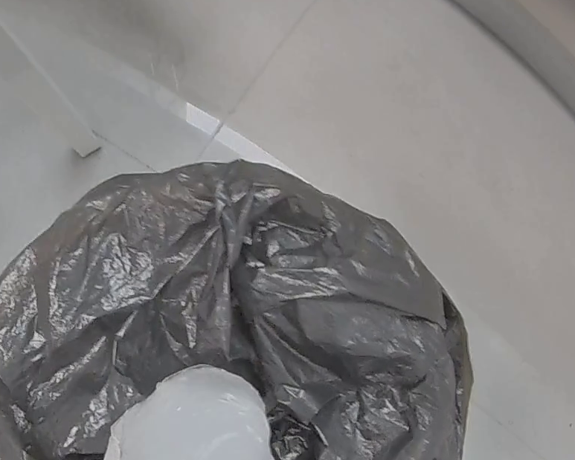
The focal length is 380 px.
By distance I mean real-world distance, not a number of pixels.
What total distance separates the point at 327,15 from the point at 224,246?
442 mm

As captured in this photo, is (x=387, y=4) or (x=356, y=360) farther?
(x=387, y=4)

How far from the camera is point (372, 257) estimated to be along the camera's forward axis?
173mm

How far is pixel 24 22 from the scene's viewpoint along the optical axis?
1.288 feet

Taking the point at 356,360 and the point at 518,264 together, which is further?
the point at 518,264

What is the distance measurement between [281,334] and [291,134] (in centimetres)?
32.9

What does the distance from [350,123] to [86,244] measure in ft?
1.251

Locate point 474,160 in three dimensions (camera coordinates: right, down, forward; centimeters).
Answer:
(24.6, -9.1, 50.1)

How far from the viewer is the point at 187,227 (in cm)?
15.2

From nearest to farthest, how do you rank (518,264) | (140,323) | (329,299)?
(140,323) → (329,299) → (518,264)

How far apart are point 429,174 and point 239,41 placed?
11.02 inches

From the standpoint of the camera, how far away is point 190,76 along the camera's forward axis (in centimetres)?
43.1

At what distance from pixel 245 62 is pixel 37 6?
288mm

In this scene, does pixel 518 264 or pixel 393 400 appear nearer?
pixel 393 400

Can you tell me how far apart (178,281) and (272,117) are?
1.133 ft

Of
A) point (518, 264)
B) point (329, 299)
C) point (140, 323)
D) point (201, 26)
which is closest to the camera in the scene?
point (140, 323)

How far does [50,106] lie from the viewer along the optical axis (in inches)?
10.55

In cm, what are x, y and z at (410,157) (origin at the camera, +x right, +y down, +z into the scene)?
(15.2, -8.8, 47.9)

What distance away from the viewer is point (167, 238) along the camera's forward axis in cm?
14.7

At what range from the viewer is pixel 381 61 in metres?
0.489

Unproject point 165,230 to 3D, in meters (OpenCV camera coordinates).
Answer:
(-0.048, 0.000, 0.149)

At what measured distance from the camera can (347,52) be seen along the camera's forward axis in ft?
1.573

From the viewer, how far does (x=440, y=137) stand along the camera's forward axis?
49.3 cm
